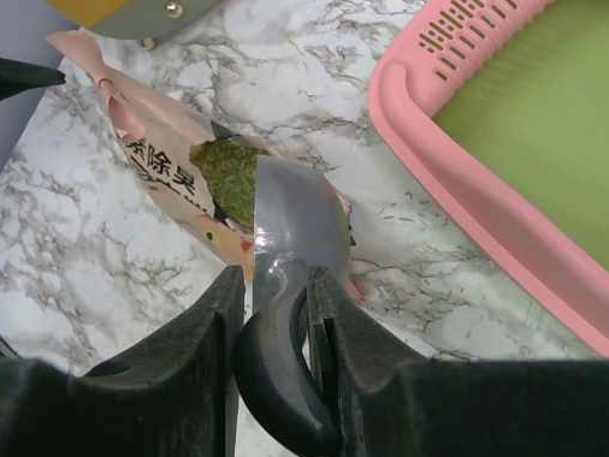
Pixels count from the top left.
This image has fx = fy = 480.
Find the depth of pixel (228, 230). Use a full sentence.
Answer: Pixel (228, 230) has a depth from the camera of 39.6 cm.
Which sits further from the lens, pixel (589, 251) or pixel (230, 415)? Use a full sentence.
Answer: From the camera's viewpoint, the farther of pixel (230, 415) and pixel (589, 251) is pixel (589, 251).
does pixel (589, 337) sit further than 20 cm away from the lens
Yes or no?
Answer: Yes
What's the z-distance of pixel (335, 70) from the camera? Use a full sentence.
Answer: Pixel (335, 70) appears at a camera distance of 54.9 cm.
